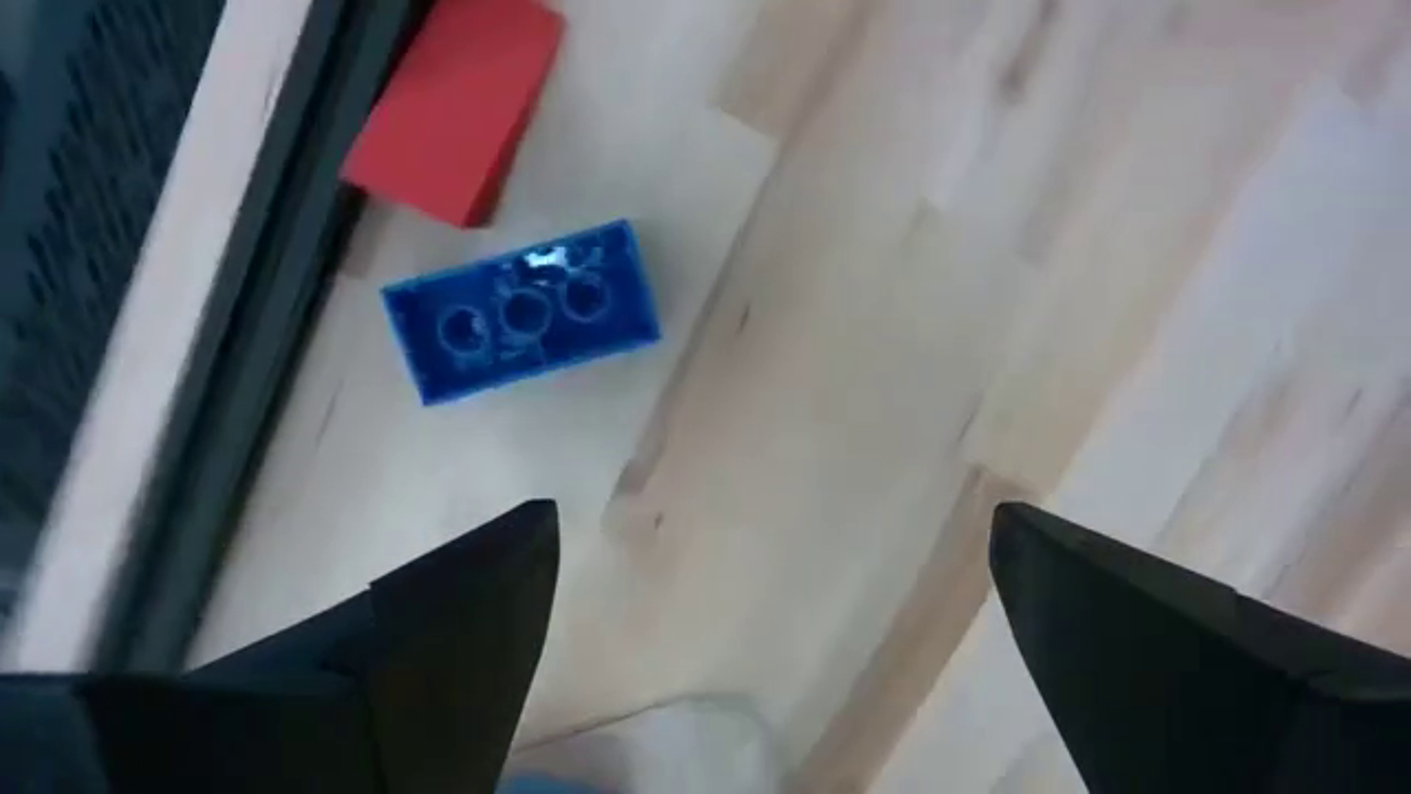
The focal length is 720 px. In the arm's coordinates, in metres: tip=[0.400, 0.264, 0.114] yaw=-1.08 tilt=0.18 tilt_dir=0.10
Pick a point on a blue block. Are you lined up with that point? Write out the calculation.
Blue block: at (521, 334)
Going straight down, the gripper lands at: (724, 404)
Offset right in the picture ≈ -0.053 m
Offset up in the picture ≈ 0.024 m
Picture right, in the arm's axes = (cos(yaw), sin(yaw)) = (cos(-1.08), sin(-1.08)) = (0.471, -0.882)
Picture up, in the arm's axes = (-sin(yaw), cos(yaw)) = (0.882, 0.471)
Move = offset right * picture right + offset up * picture up = -0.053 * (0.471, -0.882) + 0.024 * (0.882, 0.471) = (-0.004, 0.058) m
Goal = tip + move = (0.400, 0.264) + (-0.004, 0.058) = (0.396, 0.322) m
Distance to move = sqrt((-0.004)^2 + 0.058^2) = 0.058 m
Lined up (within 0.02 m)? 0.058 >= 0.02, so no
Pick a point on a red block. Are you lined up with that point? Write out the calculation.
Red block: at (457, 109)
Going straight down, the gripper lands at: (724, 404)
Offset right in the picture ≈ -0.064 m
Offset up in the picture ≈ 0.076 m
Picture right, in the arm's axes = (cos(yaw), sin(yaw)) = (cos(-1.08), sin(-1.08)) = (0.471, -0.882)
Picture up, in the arm's axes = (-sin(yaw), cos(yaw)) = (0.882, 0.471)
Move = offset right * picture right + offset up * picture up = -0.064 * (0.471, -0.882) + 0.076 * (0.882, 0.471) = (0.037, 0.092) m
Goal = tip + move = (0.400, 0.264) + (0.037, 0.092) = (0.437, 0.356) m
Distance to move = sqrt(0.037^2 + 0.092^2) = 0.099 m
Lined up (within 0.02 m)? 0.099 >= 0.02, so no
